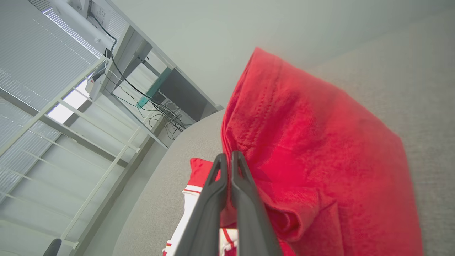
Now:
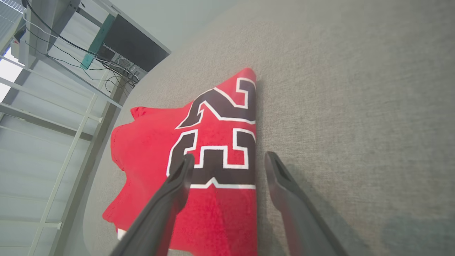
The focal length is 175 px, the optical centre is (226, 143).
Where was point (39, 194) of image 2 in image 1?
[67, 210]
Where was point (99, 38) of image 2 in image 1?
[156, 85]
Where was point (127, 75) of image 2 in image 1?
[171, 116]
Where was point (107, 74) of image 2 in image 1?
[153, 112]
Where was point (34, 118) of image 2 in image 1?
[85, 140]
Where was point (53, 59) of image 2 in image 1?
[115, 97]
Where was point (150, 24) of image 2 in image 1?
[202, 82]
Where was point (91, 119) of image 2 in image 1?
[130, 148]
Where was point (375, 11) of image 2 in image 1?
[403, 124]
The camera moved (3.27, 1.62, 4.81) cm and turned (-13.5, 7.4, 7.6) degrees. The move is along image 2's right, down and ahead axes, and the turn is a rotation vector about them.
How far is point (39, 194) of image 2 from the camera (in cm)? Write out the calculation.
Match in image 1: (67, 210)
Lens distortion: too large to triangulate
Depth by eye ≈ 154.1 cm
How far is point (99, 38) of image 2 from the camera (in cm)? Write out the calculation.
Match in image 1: (156, 85)
Lens distortion: small
Corrected for the turn = (156, 85) rotated by (13.5, -7.4, -7.6) degrees = (106, 42)
Disparity in x = 106 − 99 = 7 px, too small to triangulate
Depth by eye ≈ 109.6 cm
